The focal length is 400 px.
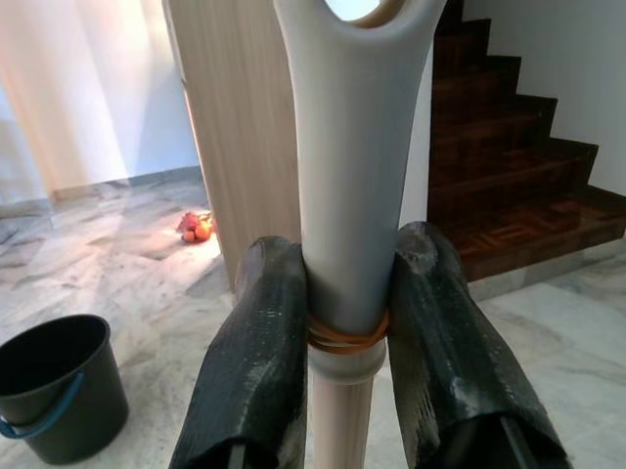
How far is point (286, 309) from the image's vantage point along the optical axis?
68 mm

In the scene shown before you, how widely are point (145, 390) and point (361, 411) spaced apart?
1.144 meters

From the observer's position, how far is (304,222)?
8.1 cm

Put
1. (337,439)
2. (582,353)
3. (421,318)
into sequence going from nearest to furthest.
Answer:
(421,318) → (337,439) → (582,353)

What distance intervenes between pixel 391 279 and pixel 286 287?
2.5 centimetres

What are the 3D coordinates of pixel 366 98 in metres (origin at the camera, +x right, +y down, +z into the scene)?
(0.008, -0.021, 0.063)

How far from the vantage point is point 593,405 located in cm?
91.6

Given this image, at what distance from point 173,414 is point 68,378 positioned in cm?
28.0

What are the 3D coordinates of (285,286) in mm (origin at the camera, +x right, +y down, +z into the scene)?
(-6, 10, 74)

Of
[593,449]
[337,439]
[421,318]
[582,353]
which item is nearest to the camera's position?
[421,318]

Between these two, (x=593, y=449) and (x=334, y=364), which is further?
(x=593, y=449)

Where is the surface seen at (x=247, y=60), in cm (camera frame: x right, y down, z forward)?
(-20.8, -52.1, 119.8)

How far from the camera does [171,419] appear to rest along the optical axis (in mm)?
990

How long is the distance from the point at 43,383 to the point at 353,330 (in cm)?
119.3

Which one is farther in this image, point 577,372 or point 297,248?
point 577,372

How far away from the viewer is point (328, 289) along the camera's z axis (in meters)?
0.083

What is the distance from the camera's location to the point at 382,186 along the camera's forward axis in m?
0.072

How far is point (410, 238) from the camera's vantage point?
9.1cm

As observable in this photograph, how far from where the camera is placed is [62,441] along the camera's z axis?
87.1 centimetres

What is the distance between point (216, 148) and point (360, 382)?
1248 mm

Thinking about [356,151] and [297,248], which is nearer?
[356,151]

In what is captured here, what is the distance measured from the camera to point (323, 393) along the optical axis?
10.9 cm

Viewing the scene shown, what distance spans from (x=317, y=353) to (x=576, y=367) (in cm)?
117.4
